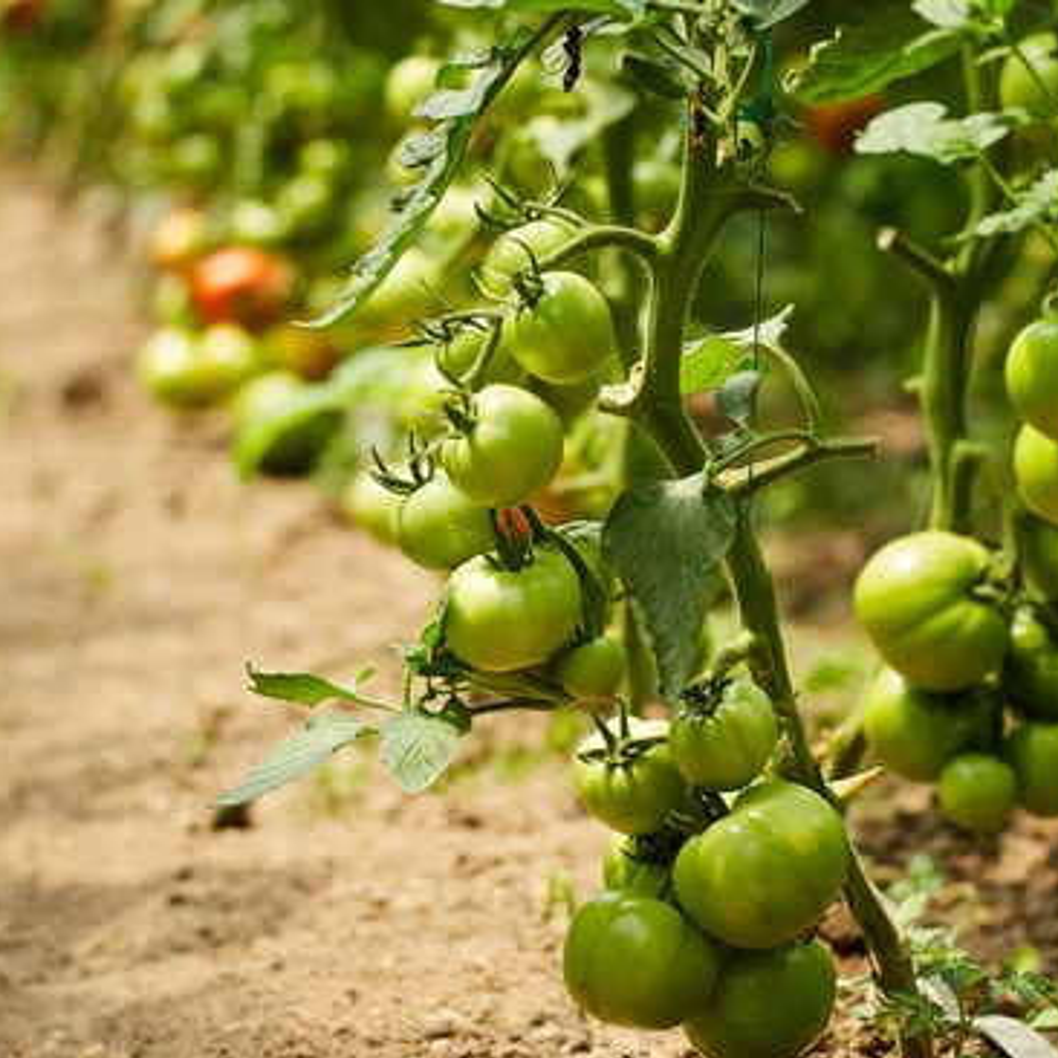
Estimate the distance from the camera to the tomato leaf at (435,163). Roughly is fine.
The range from the camera to the tomato leaf at (435,163) is 119 cm.
